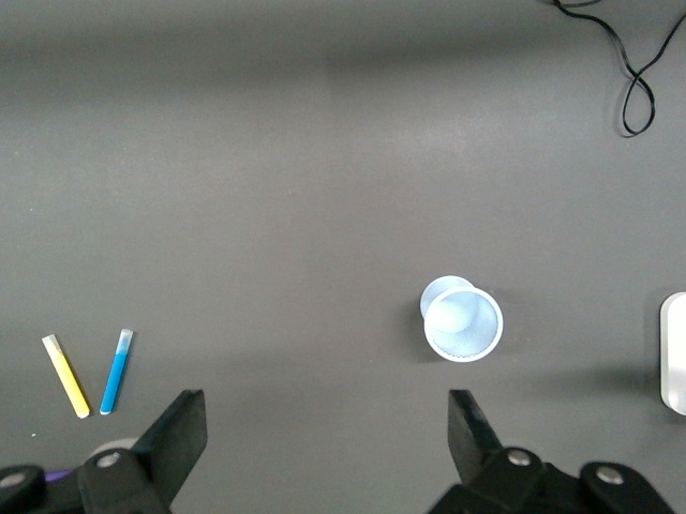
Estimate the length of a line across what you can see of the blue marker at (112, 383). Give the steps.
Real span ≈ 13.3 cm
Edges: (104, 415), (127, 329)
Apparent span = √((127 - 104)² + (415 - 329)²) = 89 px
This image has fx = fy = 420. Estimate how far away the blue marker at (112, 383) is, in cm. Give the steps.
Depth = focal length × real span / apparent span = 420 × 13.3 / 89 = 62.8 cm
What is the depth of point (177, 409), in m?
0.135
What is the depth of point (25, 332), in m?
0.610
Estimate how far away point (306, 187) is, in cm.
56.9
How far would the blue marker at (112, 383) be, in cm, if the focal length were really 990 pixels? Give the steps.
Depth = focal length × real span / apparent span = 990 × 13.3 / 89 = 147.9 cm
